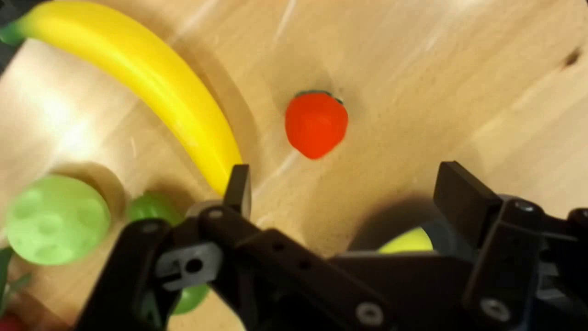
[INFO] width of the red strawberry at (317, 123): 2 inches.
